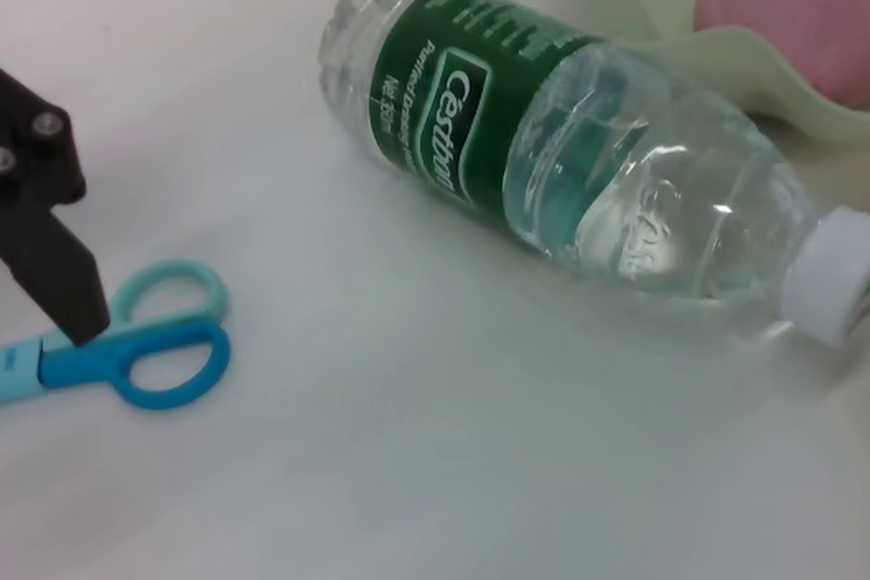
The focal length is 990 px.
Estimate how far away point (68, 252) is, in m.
0.218
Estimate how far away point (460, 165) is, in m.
0.279
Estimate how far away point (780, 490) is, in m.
0.251
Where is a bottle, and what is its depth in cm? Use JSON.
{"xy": [613, 163], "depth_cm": 25.4}
